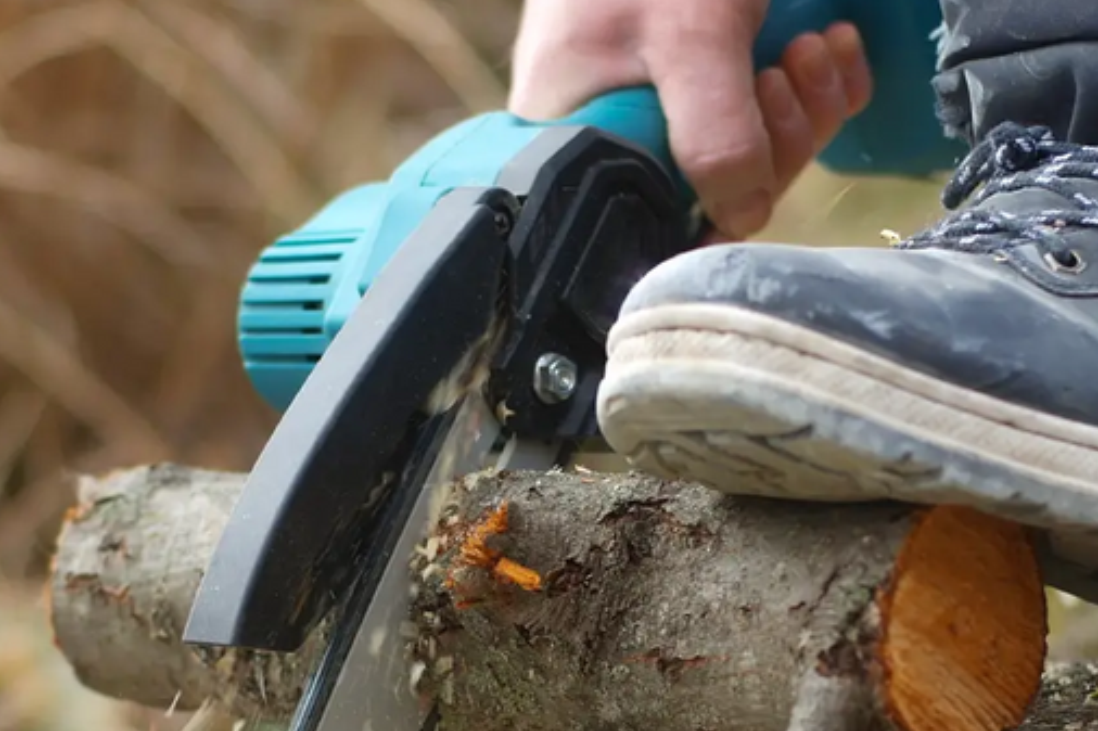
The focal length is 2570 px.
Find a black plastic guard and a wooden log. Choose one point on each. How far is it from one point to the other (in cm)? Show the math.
Black plastic guard: pixel (354, 432), depth ~ 72.4 cm
Wooden log: pixel (615, 614), depth ~ 72.5 cm
Offset across the image ~ 9.0 cm
Depth offset = 72.5 - 72.4 = 0.1 cm
Distance = sqrt(offset across the image**2 + depth offset**2) = sqrt(9.0**2 + 0.1**2) = 9.0 cm
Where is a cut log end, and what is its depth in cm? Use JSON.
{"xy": [962, 634], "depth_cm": 66.9}
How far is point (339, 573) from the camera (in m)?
0.744
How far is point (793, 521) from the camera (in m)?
0.689
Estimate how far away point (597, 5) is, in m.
0.878
